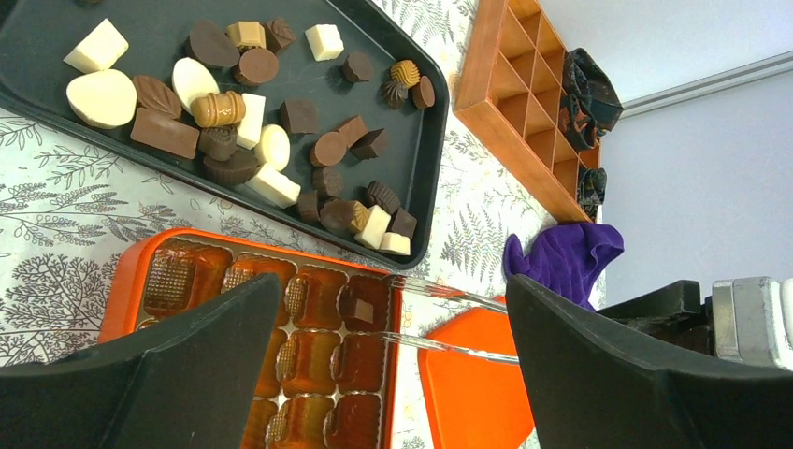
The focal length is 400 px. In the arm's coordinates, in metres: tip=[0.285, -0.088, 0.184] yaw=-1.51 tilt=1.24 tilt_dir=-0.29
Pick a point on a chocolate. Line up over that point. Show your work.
Chocolate: pixel (166, 135)
Spot straight below the gripper: (212, 296)
Gap right in the picture ~ -0.045 m
Gap up in the picture ~ 0.096 m
Picture right, in the arm's axes = (cos(yaw), sin(yaw)) = (cos(-1.51), sin(-1.51)) = (0.061, -0.998)
Picture up, in the arm's axes = (-sin(yaw), cos(yaw)) = (0.998, 0.061)
Move = gap right * picture right + gap up * picture up = -0.045 * (0.061, -0.998) + 0.096 * (0.998, 0.061) = (0.093, 0.051) m
Goal = tip + move = (0.285, -0.088) + (0.093, 0.051) = (0.378, -0.037) m
Length of the move = sqrt(0.093**2 + 0.051**2) = 0.106 m
Lined up before the move (within 0.02 m)? 0.106 >= 0.02, so no
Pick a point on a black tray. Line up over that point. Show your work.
Black tray: pixel (45, 25)
Spot straight below the gripper: (212, 296)
Gap right in the picture ~ -0.108 m
Gap up in the picture ~ 0.146 m
Picture right, in the arm's axes = (cos(yaw), sin(yaw)) = (cos(-1.51), sin(-1.51)) = (0.061, -0.998)
Picture up, in the arm's axes = (-sin(yaw), cos(yaw)) = (0.998, 0.061)
Move = gap right * picture right + gap up * picture up = -0.108 * (0.061, -0.998) + 0.146 * (0.998, 0.061) = (0.139, 0.117) m
Goal = tip + move = (0.285, -0.088) + (0.139, 0.117) = (0.424, 0.029) m
Length of the move = sqrt(0.139**2 + 0.117**2) = 0.182 m
Lined up before the move (within 0.02 m)? 0.182 >= 0.02, so no
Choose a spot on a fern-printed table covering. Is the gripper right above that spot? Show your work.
Fern-printed table covering: pixel (86, 201)
Spot straight below the gripper: (212, 296)
Gap right in the picture ~ -0.077 m
Gap up in the picture ~ 0.051 m
Picture right, in the arm's axes = (cos(yaw), sin(yaw)) = (cos(-1.51), sin(-1.51)) = (0.061, -0.998)
Picture up, in the arm's axes = (-sin(yaw), cos(yaw)) = (0.998, 0.061)
Move = gap right * picture right + gap up * picture up = -0.077 * (0.061, -0.998) + 0.051 * (0.998, 0.061) = (0.046, 0.080) m
Goal = tip + move = (0.285, -0.088) + (0.046, 0.080) = (0.331, -0.008) m
Length of the move = sqrt(0.046**2 + 0.080**2) = 0.092 m
Lined up (within 0.02 m)? 0.092 >= 0.02, so no
